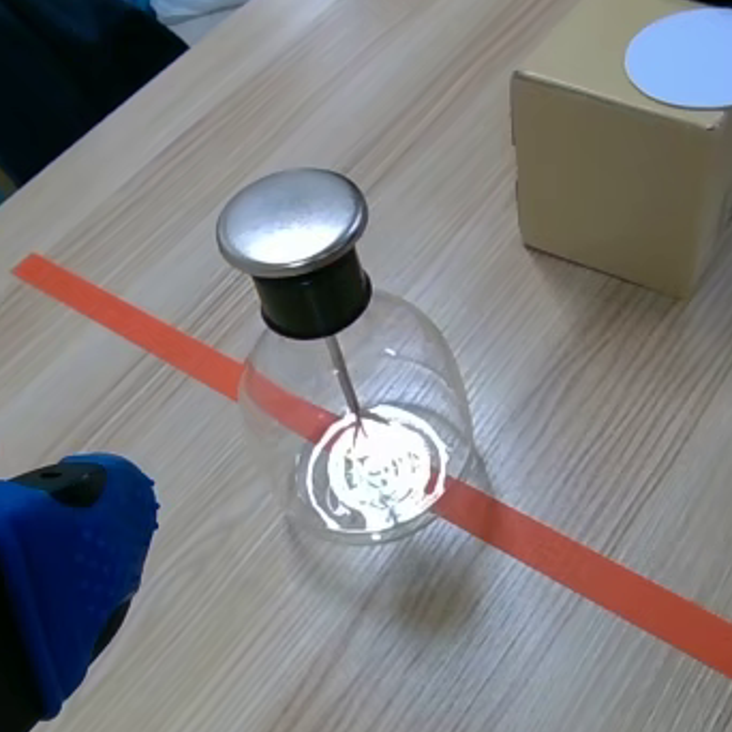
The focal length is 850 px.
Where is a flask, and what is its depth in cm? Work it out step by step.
Pixel: (352, 386)
Opposite edges: (241, 386), (430, 323)
Size in the image = sqrt((430 - 241)^2 + (386 - 323)^2) = 199 px
Physical size ≈ 7.8 cm
Depth = focal length * physical size / size in the image = 850 * 7.8 / 199 = 33.3 cm
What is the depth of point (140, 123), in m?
0.585
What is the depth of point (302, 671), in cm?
34.9
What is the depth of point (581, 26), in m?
0.379
